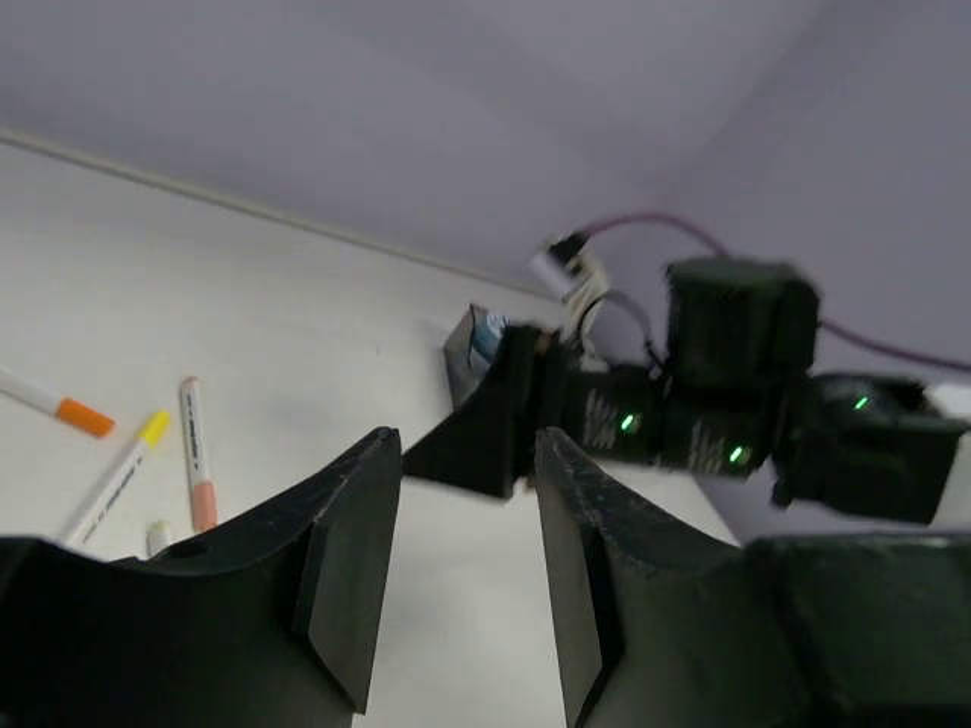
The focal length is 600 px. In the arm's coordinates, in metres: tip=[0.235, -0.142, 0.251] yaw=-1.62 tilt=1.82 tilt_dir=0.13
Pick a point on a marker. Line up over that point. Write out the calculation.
Marker: pixel (85, 519)
Where the gripper would land: below the image
Gap right in the image ≈ -0.096 m
Gap up in the image ≈ 0.104 m
Image right, in the arm's axes = (cos(yaw), sin(yaw)) = (cos(-1.62), sin(-1.62)) = (-0.049, -0.999)
Image up, in the arm's axes = (-sin(yaw), cos(yaw)) = (0.999, -0.049)
Move = gap right × image right + gap up × image up = -0.096 × (-0.049, -0.999) + 0.104 × (0.999, -0.049) = (0.109, 0.091) m
Goal = tip + move = (0.235, -0.142) + (0.109, 0.091) = (0.344, -0.051) m
Distance to move = √(0.109² + 0.091²) = 0.142 m
Lined up before the move (within 0.02 m)? 0.142 ≥ 0.02, so no
